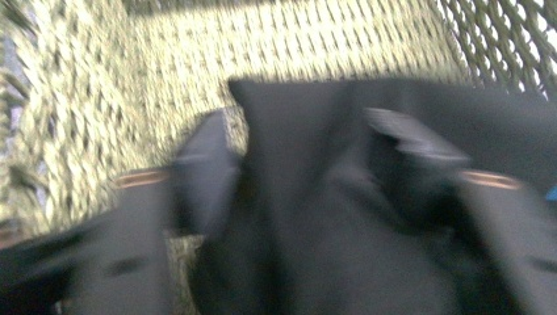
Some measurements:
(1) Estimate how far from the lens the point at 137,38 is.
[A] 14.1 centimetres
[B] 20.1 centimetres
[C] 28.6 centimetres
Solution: B
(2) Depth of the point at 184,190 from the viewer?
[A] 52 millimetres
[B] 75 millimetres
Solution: B
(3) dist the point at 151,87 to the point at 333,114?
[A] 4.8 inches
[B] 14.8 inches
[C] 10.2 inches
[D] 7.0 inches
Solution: A
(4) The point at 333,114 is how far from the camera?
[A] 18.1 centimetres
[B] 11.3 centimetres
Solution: A
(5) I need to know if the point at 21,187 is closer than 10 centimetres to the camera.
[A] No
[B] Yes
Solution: B
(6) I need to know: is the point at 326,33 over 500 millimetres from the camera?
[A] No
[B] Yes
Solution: A
